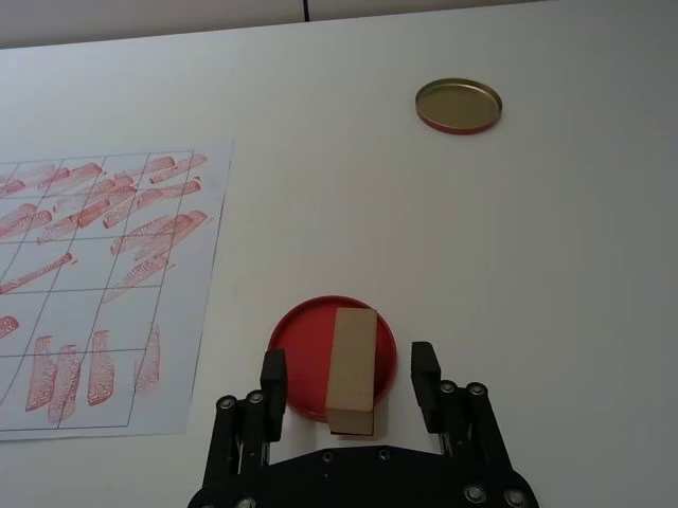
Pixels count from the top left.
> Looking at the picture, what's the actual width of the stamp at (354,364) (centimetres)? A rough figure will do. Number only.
2
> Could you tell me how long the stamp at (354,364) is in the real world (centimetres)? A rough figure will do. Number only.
5
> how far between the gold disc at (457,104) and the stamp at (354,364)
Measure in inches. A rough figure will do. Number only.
10
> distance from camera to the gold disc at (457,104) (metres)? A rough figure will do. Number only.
0.33
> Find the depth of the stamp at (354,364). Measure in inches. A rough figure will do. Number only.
7
